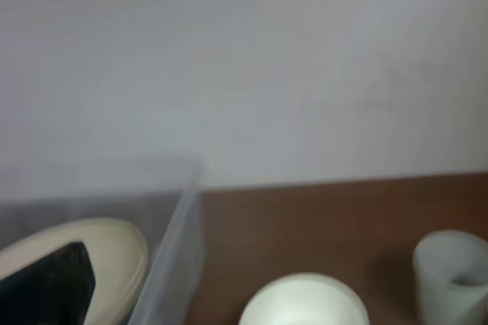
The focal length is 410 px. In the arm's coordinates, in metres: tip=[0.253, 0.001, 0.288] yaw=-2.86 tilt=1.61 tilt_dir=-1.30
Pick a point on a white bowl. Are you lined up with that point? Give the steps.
White bowl: pixel (304, 309)
Spot straight below the gripper: below the image
Offset right in the image: about -0.007 m
Offset up in the image: about 0.242 m
Image right, in the arm's axes = (cos(yaw), sin(yaw)) = (cos(-2.86), sin(-2.86)) = (-0.961, -0.278)
Image up, in the arm's axes = (-sin(yaw), cos(yaw)) = (0.278, -0.961)
Move = offset right * image right + offset up * image up = -0.007 * (-0.961, -0.278) + 0.242 * (0.278, -0.961) = (0.074, -0.231) m
Target = tip + move = (0.253, 0.001) + (0.074, -0.231) = (0.327, -0.230) m
Distance to move = sqrt(0.074^2 + (-0.231)^2) = 0.243 m
Lined up (within 0.02 m)? 0.243 >= 0.02, so no
